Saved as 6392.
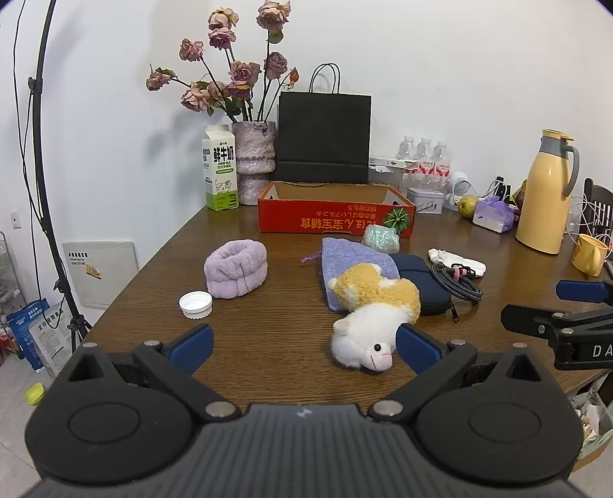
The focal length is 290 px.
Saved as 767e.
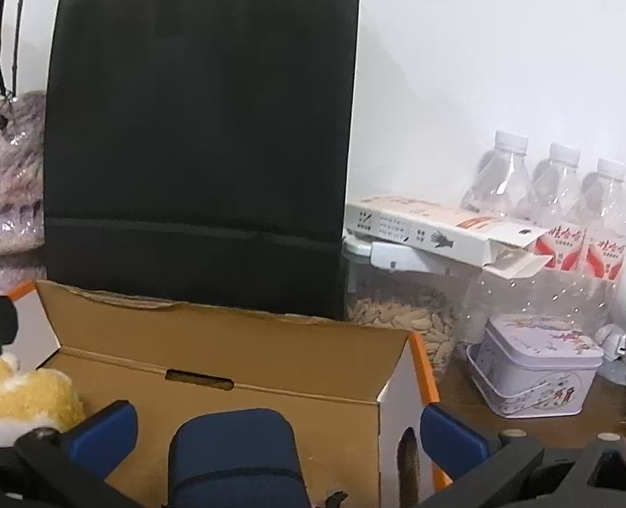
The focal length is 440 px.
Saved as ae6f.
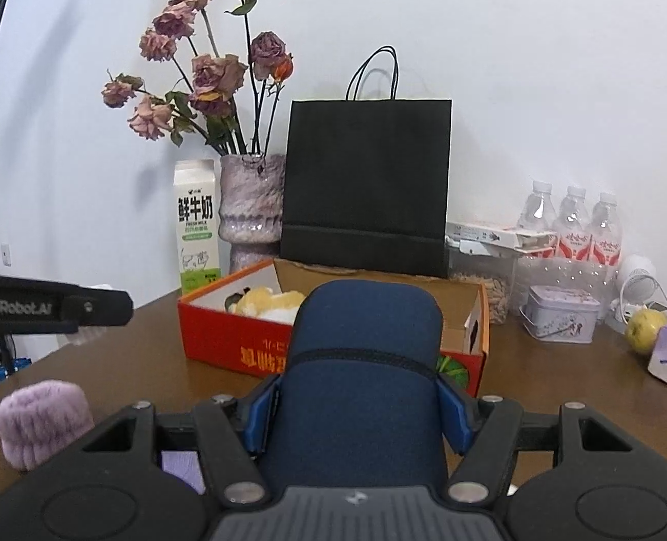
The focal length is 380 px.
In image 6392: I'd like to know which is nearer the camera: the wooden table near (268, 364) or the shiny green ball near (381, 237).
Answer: The wooden table
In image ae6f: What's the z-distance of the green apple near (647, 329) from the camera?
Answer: 38.7 centimetres
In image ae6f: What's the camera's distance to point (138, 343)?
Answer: 44.9 centimetres
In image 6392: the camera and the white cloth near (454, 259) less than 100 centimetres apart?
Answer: Yes
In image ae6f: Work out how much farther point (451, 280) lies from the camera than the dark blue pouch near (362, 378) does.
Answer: 38.8 centimetres
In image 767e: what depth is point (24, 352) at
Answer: 30.1 centimetres
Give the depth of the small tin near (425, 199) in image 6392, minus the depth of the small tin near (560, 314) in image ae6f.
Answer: 31.0 centimetres
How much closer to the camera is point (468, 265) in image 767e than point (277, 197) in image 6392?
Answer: 46.7 centimetres
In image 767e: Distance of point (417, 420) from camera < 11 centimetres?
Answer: No
